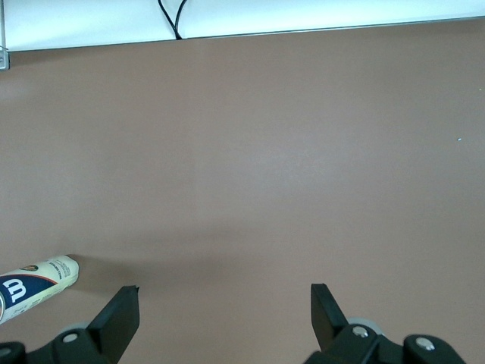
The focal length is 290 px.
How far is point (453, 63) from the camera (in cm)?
64.0
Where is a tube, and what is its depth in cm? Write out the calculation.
Location: (35, 287)
Edges: (25, 267), (43, 301)
Span in the image = √((43 - 25)² + (301 - 267)²) = 38 px
True span ≈ 6.8 cm
Depth = focal length × true span / span in the image = 290 × 6.8 / 38 = 51.9 cm
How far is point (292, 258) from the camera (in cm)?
63.6
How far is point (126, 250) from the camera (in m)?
0.643
